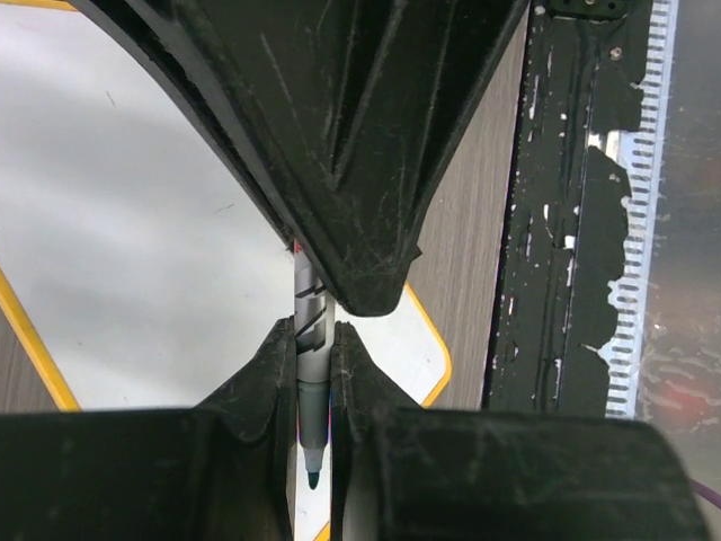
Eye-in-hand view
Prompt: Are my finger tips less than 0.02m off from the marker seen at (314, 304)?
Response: No

